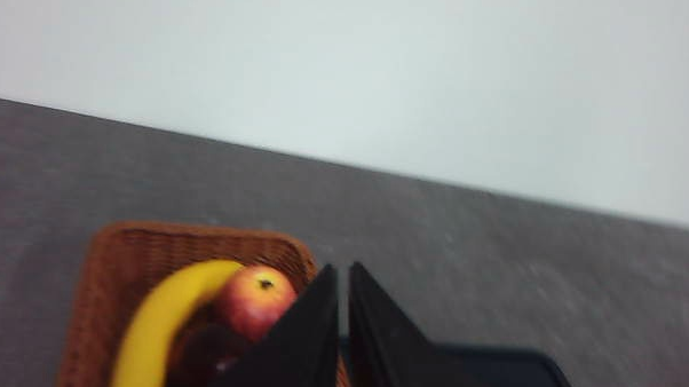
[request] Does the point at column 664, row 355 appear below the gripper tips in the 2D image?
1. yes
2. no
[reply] 1
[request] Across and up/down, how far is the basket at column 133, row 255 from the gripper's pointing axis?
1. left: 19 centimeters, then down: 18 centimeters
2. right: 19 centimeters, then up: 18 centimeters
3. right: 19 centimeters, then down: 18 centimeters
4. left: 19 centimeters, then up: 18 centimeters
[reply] 1
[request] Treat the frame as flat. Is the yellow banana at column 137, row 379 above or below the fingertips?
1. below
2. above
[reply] 1
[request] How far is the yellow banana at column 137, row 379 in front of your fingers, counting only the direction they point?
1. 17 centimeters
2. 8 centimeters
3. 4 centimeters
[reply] 1
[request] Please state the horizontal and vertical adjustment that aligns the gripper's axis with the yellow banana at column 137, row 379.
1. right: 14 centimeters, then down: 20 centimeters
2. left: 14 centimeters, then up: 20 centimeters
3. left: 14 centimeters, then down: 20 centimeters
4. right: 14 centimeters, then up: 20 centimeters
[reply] 3
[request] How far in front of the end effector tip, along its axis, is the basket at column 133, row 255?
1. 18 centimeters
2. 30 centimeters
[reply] 2
